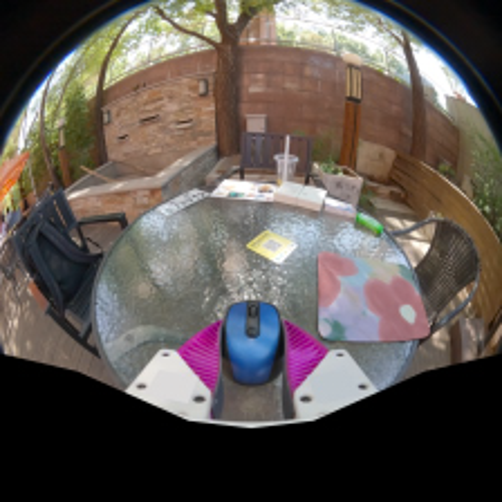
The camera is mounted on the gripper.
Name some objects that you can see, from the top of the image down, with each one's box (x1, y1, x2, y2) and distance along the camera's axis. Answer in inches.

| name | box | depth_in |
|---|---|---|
| black patio chair | [217, 132, 312, 184] | 47.1 |
| clear plastic cup | [273, 155, 298, 186] | 25.0 |
| stone planter | [318, 166, 363, 206] | 64.3 |
| open book | [273, 182, 327, 211] | 22.7 |
| green marker | [356, 213, 383, 235] | 19.6 |
| yellow sticky note | [247, 231, 298, 264] | 17.1 |
| floral mouse pad | [318, 251, 428, 343] | 12.3 |

